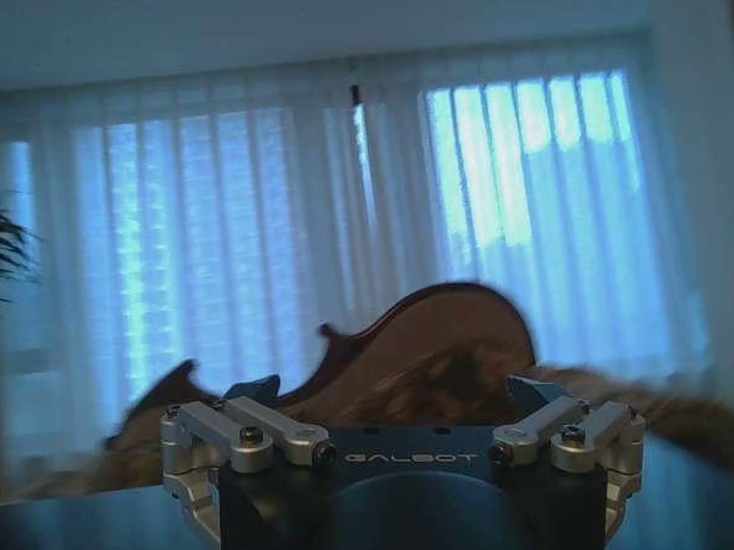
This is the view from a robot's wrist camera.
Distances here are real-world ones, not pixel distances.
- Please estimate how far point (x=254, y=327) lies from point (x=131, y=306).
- About 0.64 m
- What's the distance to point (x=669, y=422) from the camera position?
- About 0.96 m
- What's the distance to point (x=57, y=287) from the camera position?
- About 2.48 m
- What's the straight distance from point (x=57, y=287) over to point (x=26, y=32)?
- About 1.21 m
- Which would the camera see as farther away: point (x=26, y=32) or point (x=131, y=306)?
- Point (x=131, y=306)
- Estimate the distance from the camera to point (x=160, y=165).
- About 2.54 m
